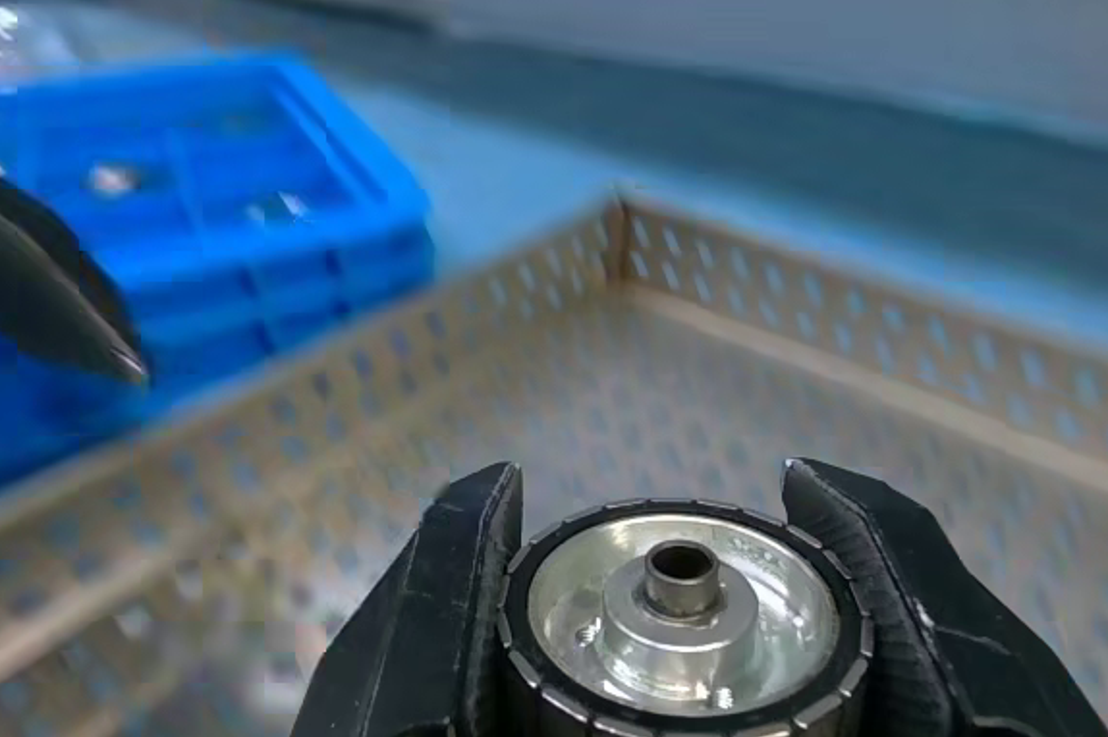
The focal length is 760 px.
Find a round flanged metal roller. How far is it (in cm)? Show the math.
Position in the image: (686, 641)
Opposite edges: (506, 683), (863, 683)
Size in pixels = 863 − 506 = 357 px
Actual size ≈ 3.0 cm
Depth = focal length × actual size ÷ size in pixels = 760 × 3.0 ÷ 357 = 6.4 cm
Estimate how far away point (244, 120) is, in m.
0.381
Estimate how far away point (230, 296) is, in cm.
22.2
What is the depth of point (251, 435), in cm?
20.7
